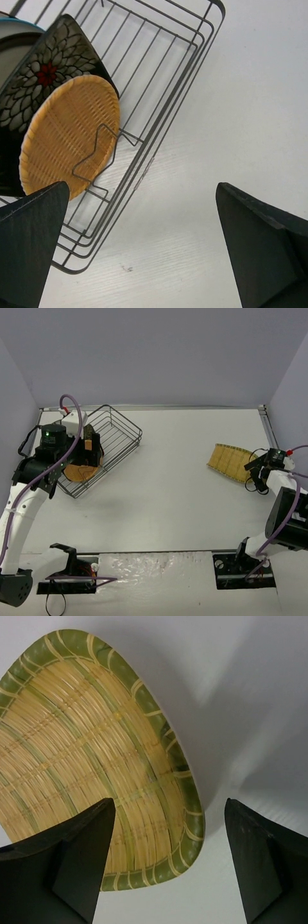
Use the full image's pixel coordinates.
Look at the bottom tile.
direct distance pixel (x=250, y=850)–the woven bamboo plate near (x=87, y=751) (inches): 4.6
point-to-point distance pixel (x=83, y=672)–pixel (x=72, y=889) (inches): 4.5
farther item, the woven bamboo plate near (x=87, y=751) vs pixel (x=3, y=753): pixel (x=3, y=753)
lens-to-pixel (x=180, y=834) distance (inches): 5.9
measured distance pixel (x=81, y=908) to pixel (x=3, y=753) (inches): 5.9
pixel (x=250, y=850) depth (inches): 3.9
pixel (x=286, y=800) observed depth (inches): 5.7
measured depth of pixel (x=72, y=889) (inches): 3.5
